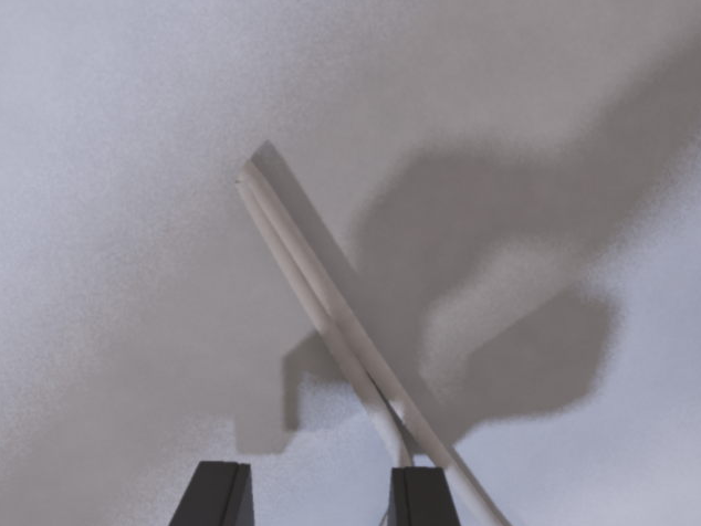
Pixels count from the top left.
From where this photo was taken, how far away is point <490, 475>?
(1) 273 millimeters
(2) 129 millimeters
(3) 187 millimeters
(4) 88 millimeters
(2)
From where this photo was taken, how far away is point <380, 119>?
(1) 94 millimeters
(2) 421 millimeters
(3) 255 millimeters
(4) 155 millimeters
(1)
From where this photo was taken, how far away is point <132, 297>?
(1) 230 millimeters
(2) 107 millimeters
(2)
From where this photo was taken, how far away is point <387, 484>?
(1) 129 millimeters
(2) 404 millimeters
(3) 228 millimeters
(1)
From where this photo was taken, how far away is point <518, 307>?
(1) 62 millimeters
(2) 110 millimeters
(2)
